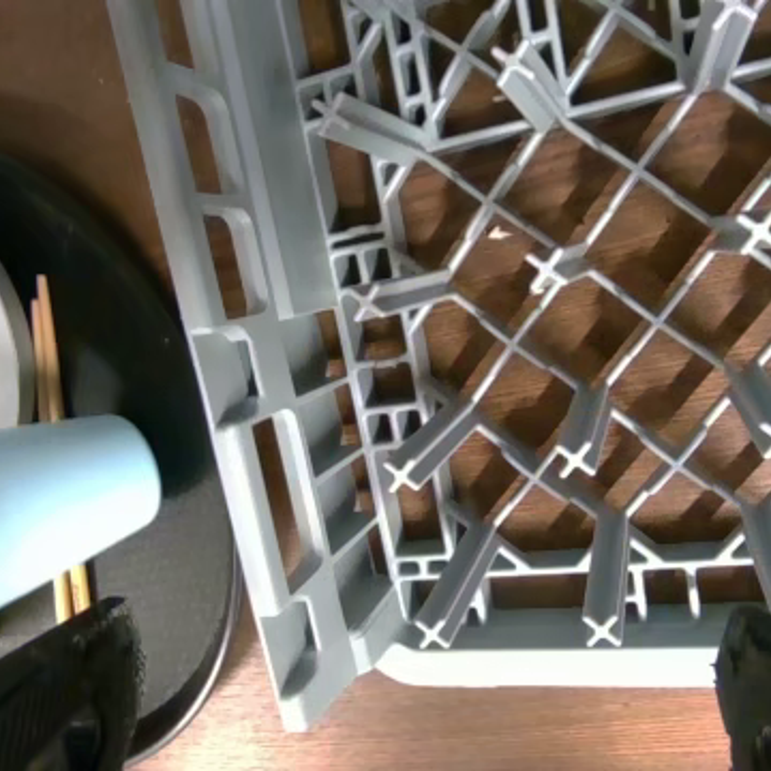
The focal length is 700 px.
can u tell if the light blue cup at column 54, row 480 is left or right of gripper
left

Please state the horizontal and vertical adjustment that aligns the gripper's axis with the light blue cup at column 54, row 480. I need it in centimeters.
15.8 cm left, 8.8 cm down

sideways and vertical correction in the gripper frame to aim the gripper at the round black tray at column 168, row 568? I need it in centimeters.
13.8 cm left, 16.9 cm down

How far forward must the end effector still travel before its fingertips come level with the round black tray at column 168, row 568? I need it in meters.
about 0.220 m

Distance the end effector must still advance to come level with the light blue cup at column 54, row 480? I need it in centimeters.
about 17.6 cm

